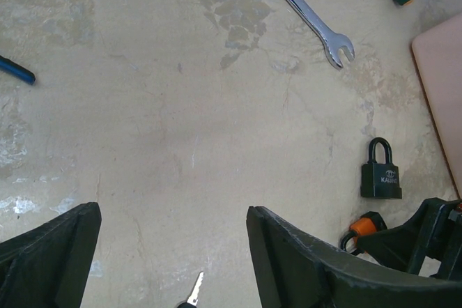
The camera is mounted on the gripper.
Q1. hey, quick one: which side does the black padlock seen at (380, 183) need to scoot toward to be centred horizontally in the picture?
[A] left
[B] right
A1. A

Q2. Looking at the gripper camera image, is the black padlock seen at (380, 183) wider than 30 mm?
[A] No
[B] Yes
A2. B

